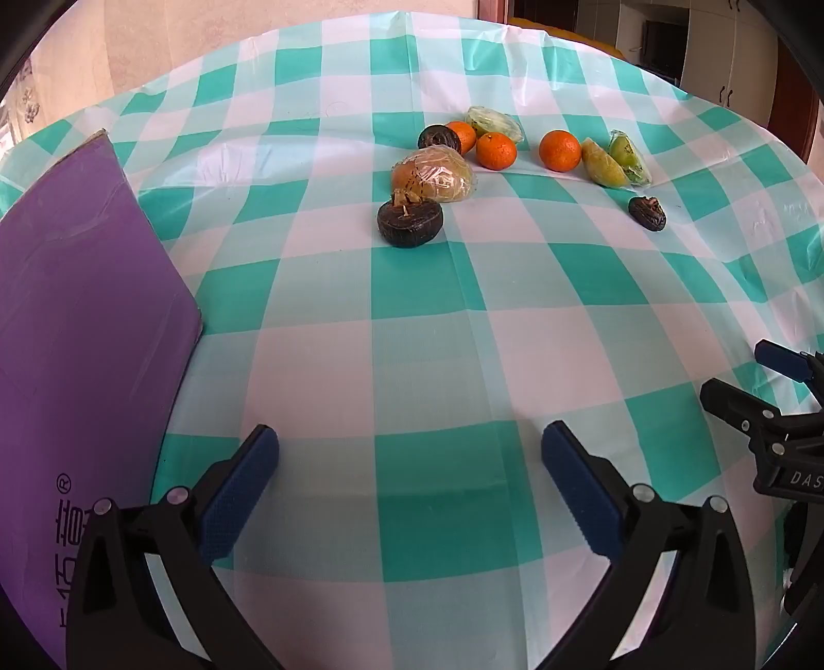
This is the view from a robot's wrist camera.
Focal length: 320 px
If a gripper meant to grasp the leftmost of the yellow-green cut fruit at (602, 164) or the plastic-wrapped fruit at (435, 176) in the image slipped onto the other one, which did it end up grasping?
the yellow-green cut fruit
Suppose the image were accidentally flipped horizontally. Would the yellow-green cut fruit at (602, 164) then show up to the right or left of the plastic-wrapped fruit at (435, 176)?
left
